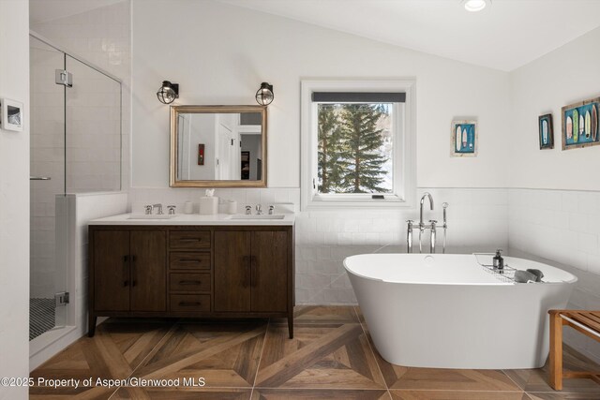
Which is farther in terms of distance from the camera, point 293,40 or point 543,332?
point 293,40

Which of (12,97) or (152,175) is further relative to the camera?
(152,175)

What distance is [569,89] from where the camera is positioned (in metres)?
2.67

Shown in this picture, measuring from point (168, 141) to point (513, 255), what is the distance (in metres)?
3.49

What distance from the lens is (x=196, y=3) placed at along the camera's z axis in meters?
3.51

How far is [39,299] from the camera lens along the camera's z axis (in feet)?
11.1

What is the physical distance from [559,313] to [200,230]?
2451mm

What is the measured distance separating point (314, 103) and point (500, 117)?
5.91 feet

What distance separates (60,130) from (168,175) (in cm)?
94

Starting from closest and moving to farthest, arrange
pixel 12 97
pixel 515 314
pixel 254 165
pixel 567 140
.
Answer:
1. pixel 12 97
2. pixel 515 314
3. pixel 567 140
4. pixel 254 165

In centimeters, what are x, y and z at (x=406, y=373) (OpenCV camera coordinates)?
(68, 110, 229)

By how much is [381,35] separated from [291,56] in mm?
865

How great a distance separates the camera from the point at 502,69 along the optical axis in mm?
3459

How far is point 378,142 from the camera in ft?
12.1

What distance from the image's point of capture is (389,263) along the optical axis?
10.3 feet

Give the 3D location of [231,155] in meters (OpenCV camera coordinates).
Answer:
(-0.66, -0.43, 3.49)

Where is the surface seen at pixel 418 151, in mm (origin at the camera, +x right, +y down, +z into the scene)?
(1150, -473, 3506)

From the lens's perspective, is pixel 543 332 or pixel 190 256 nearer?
pixel 543 332

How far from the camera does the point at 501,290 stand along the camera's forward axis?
2.19 meters

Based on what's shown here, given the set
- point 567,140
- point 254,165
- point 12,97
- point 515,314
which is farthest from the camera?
point 254,165

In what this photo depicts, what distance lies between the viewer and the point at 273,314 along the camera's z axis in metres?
2.83

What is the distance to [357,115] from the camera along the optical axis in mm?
3695

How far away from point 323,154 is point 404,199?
3.02ft
